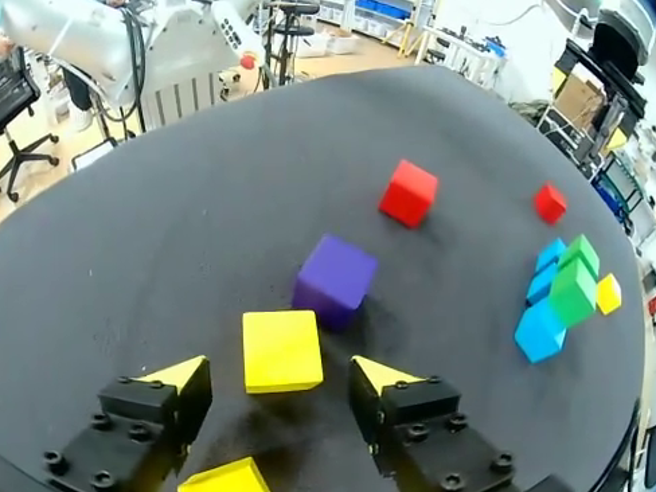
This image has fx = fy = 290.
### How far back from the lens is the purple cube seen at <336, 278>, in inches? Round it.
5 in

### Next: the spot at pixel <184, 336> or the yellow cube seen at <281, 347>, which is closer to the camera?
the yellow cube seen at <281, 347>

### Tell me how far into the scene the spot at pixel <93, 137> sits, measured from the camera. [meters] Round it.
1.35 m

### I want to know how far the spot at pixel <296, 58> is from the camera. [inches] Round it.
96 in

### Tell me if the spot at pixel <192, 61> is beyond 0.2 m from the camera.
yes

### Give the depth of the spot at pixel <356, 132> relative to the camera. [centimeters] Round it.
26 cm

